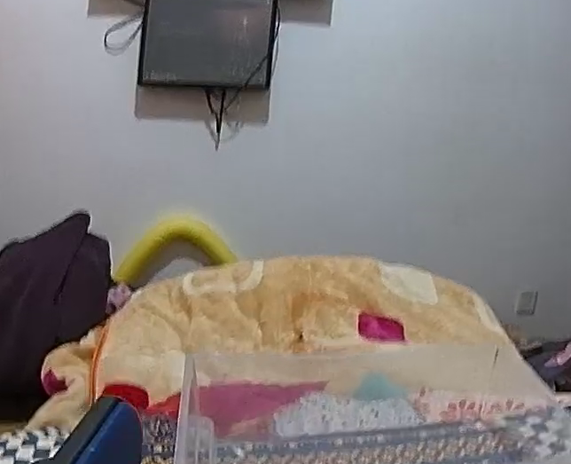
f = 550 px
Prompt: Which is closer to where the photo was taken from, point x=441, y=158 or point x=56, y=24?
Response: Of point x=441, y=158 and point x=56, y=24, nearest the camera position is point x=56, y=24.

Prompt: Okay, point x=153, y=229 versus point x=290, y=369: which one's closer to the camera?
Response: Of the two, point x=153, y=229 and point x=290, y=369, the one nearest the camera is point x=290, y=369.

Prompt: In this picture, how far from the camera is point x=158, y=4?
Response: Looking through the camera, point x=158, y=4 is about 1.47 meters away.

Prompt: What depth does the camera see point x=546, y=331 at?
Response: The photo places point x=546, y=331 at a depth of 1.99 meters.

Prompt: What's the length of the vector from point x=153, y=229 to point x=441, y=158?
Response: The real-world distance between point x=153, y=229 and point x=441, y=158 is approximately 0.96 meters.

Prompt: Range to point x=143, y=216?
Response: Point x=143, y=216 is at a depth of 1.67 meters.

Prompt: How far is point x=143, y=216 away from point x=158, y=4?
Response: Taking depth into account, point x=143, y=216 and point x=158, y=4 are 0.64 meters apart.

